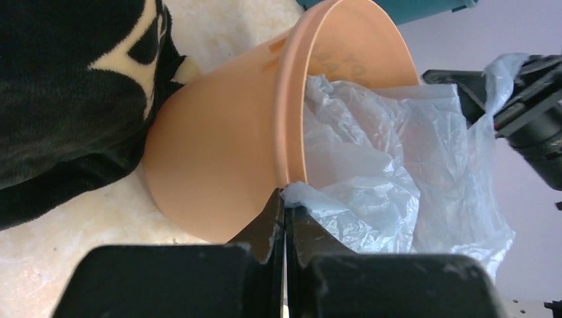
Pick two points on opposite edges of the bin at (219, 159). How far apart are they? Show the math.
Real span ≈ 30.2 cm
Edge pixels: (156, 202), (391, 21)
Span in the image = √((391 - 156)² + (202 - 21)²) = 297 px
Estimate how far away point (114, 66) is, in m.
0.183
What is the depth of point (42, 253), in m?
0.259
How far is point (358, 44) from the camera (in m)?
0.283
